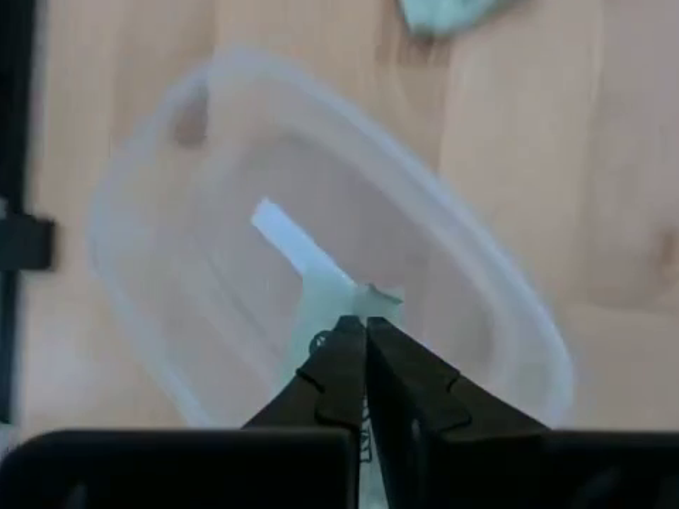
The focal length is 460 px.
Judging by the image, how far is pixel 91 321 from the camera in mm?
199

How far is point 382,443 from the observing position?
0.283 ft

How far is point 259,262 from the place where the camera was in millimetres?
178

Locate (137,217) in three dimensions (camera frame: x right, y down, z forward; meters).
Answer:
(-0.087, -0.016, 0.192)

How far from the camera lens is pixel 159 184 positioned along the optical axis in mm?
189

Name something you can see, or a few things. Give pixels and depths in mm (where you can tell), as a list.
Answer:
- pale green sachet [326,303]
- white sachet [290,236]: 175 mm

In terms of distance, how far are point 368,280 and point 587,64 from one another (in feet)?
0.330

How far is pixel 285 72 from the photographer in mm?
175

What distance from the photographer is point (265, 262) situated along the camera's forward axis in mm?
178

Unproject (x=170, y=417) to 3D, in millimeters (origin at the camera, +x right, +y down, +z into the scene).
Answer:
(-72, 69, 190)

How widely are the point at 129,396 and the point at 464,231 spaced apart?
0.156m

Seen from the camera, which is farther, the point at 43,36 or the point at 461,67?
the point at 43,36

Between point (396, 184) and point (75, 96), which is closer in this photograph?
point (396, 184)

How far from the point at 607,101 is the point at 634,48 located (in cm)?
1.7

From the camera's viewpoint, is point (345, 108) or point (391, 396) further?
point (345, 108)

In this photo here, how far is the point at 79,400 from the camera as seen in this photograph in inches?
7.90

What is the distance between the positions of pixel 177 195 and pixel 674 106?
0.176 m

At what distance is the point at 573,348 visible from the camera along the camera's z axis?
15.4 cm
